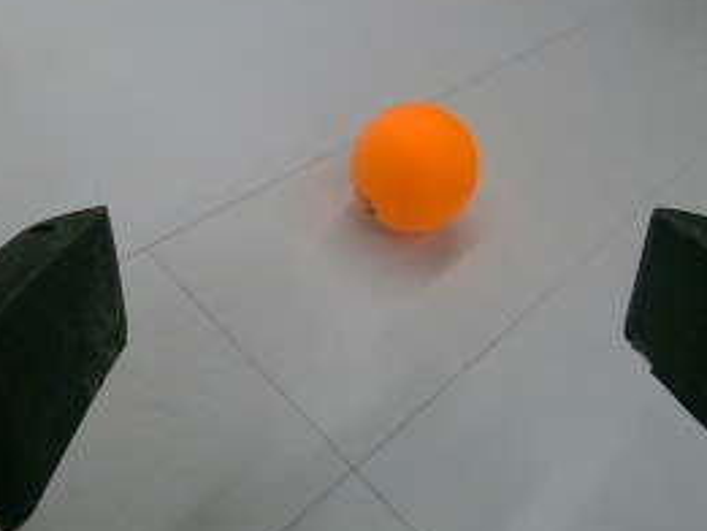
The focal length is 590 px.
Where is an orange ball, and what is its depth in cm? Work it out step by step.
Pixel: (413, 158)
Endpoints: (413, 104), (413, 231)
Span in pixels = 231 - 104 = 127 px
True span ~ 3.8 cm
Depth = focal length * true span / span in pixels = 590 * 3.8 / 127 = 17.7 cm
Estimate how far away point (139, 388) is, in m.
0.149
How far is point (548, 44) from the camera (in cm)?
29.1
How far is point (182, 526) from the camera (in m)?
0.130
